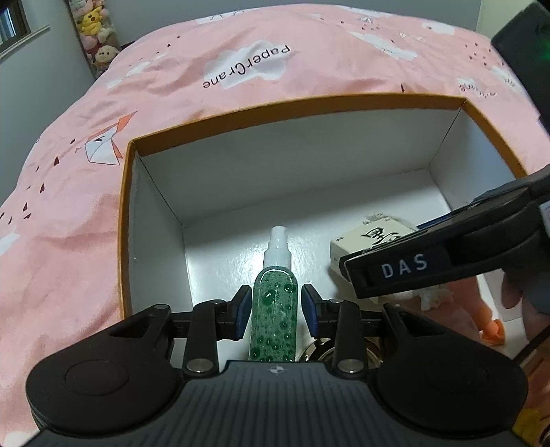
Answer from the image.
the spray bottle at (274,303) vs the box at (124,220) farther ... spray bottle
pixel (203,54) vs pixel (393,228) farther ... pixel (203,54)
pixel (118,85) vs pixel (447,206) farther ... pixel (118,85)
